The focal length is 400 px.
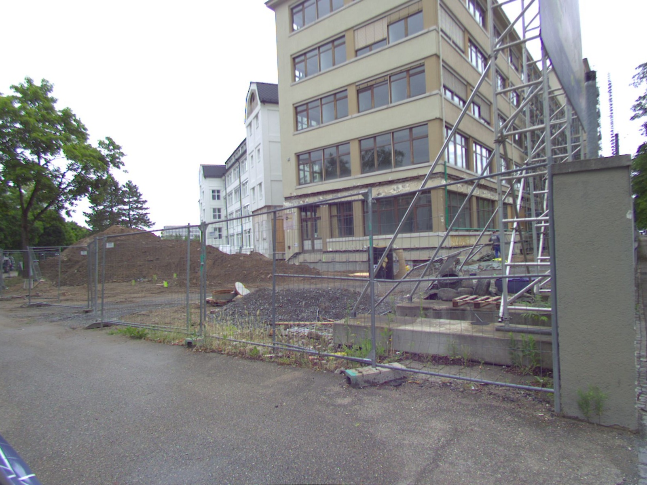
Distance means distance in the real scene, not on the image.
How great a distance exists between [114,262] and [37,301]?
7.33 m

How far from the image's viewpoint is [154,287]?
19.6 m

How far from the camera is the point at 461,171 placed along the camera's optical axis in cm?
2716

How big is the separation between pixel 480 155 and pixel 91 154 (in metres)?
27.4

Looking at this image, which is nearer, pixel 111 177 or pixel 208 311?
pixel 208 311

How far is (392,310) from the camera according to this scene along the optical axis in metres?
8.54

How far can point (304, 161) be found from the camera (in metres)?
33.7

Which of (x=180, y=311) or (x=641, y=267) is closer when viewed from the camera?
(x=641, y=267)

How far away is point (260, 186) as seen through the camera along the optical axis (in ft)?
150

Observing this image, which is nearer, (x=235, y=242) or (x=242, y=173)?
(x=242, y=173)

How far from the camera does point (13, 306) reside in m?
14.4

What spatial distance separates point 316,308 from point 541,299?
4284 millimetres

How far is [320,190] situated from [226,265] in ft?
36.8

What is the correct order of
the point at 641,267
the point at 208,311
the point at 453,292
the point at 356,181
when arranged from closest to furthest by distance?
the point at 641,267 → the point at 453,292 → the point at 208,311 → the point at 356,181

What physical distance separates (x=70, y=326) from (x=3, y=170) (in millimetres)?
21249

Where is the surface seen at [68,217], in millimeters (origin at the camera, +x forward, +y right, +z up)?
(27323, -17552, 1703)

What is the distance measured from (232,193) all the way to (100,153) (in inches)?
2114

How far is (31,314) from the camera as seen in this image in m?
12.5

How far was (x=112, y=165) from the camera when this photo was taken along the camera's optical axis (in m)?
24.6

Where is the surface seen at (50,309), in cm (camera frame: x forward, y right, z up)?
(1360, -933, -224)

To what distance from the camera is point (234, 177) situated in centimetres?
7570

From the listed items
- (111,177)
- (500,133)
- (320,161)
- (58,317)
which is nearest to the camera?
(500,133)

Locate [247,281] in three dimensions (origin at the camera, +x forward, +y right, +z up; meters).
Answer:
(19.25, -3.65, -1.84)
